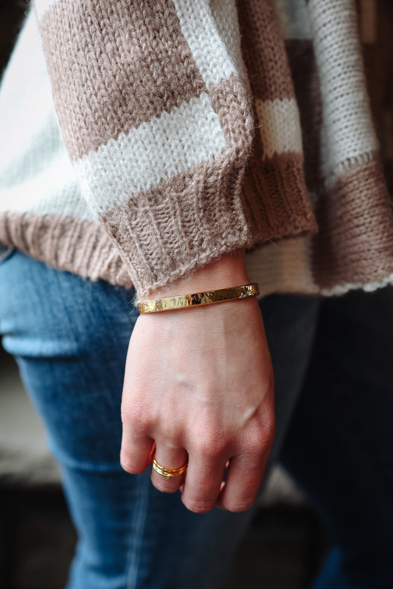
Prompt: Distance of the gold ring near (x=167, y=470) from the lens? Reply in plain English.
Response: 13.0 inches or so.

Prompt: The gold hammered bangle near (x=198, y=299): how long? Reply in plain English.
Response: Somewhere around 2.5 inches.

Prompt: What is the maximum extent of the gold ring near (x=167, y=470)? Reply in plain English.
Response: 0.7 inches end to end.

